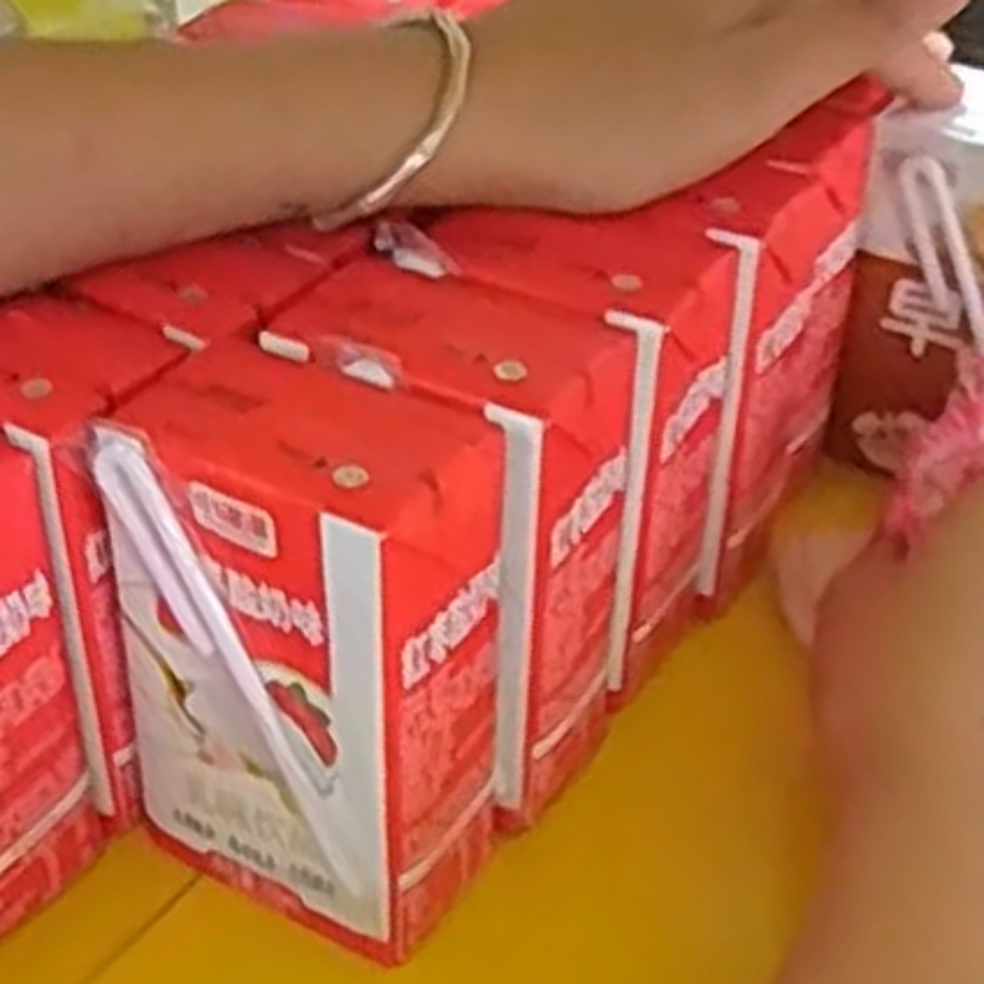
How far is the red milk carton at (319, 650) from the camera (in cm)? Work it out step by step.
Endpoints: (307, 366), (307, 925)
Physical size ≈ 10.9 cm
Apparent size = 925 - 366 = 559 px
Focal length ≈ 1570 px
Depth = focal length * physical size / apparent size = 1570 * 10.9 / 559 = 30.6 cm
